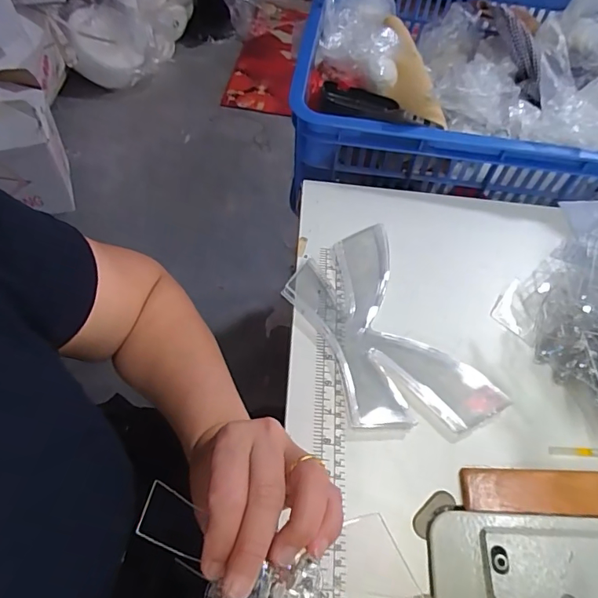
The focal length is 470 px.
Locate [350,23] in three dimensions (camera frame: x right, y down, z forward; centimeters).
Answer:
(7.4, -39.4, 67.7)

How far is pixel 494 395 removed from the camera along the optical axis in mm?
418

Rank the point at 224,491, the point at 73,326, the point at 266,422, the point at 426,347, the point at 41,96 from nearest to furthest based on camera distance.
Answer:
the point at 224,491 → the point at 266,422 → the point at 73,326 → the point at 426,347 → the point at 41,96

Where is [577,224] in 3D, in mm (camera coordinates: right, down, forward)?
(338, -91, 572)

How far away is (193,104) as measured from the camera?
1.81m

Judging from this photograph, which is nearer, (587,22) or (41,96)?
(587,22)

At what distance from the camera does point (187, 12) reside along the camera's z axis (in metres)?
1.86

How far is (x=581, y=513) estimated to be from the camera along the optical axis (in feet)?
1.18

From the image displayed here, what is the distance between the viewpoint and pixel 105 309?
357mm

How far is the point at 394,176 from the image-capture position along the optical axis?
602mm

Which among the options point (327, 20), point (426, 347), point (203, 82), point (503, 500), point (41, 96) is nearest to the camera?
point (503, 500)

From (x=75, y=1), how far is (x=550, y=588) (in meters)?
2.12

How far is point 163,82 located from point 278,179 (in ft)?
2.31

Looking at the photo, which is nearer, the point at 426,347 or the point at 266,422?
the point at 266,422

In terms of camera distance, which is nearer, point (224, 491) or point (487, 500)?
point (224, 491)

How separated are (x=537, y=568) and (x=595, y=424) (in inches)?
5.90

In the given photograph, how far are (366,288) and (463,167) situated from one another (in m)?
0.23

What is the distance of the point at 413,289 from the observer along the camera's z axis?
482 mm

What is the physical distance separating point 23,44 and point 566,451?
4.991ft

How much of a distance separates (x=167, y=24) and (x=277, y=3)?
0.59m

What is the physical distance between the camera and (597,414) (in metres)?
0.42

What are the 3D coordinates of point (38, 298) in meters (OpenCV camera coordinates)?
(-0.154, 0.000, 0.279)

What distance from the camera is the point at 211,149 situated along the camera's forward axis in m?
1.68
